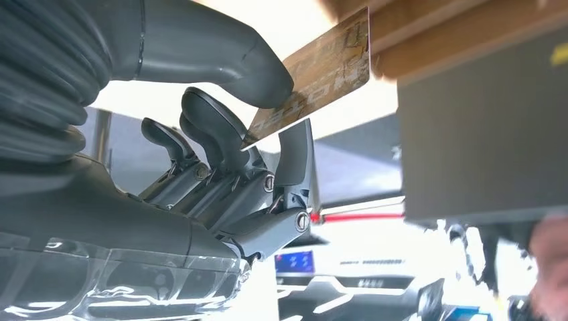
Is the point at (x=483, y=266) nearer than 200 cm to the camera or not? yes
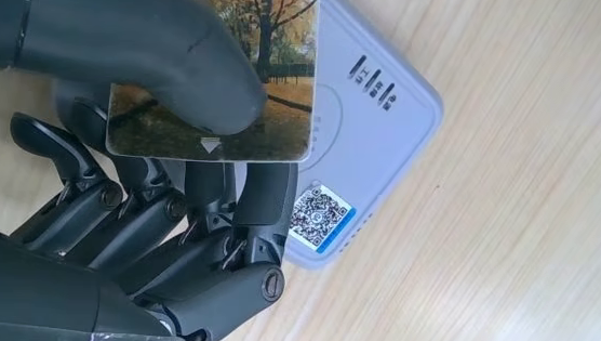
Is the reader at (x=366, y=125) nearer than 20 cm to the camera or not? yes
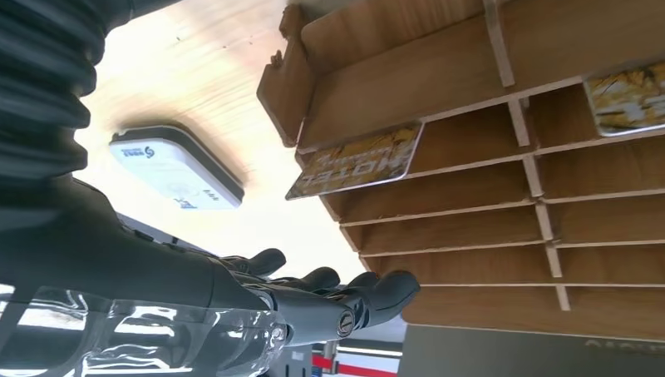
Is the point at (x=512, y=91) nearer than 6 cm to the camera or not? no
